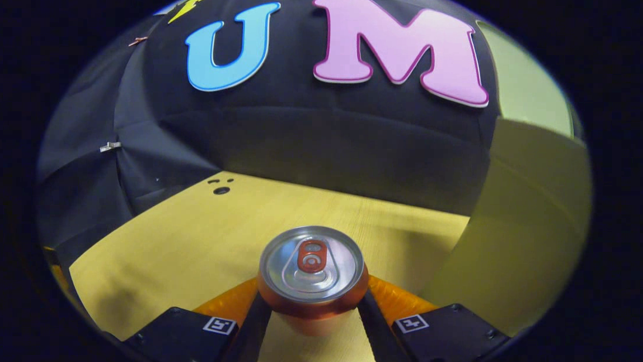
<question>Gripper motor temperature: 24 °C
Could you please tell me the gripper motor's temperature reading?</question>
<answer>The gripper motor's temperature reading is 24 °C.</answer>
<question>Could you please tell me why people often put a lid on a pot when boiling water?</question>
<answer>A lid traps heat and steam, so the water comes to the boil faster.</answer>
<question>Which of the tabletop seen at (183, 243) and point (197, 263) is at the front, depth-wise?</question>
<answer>point (197, 263)</answer>
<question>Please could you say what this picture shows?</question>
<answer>It shows a wide-angle view of a gripper around a drink can on a light wooden surface, in front of a dark backdrop with big letters.</answer>
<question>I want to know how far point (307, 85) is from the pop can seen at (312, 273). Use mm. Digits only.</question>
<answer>394</answer>
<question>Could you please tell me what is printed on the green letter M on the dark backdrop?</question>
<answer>The letter M is actually pink rather than green, and no printing is visible on it.</answer>
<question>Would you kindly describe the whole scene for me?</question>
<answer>A gripper with two dark-mounted fingers reaches over a pale yellowish wooden surface, with a metal-topped drink can between them. Behind it hangs a dark fabric backdrop with large colourful letters, and the view is rounded with black corners.</answer>
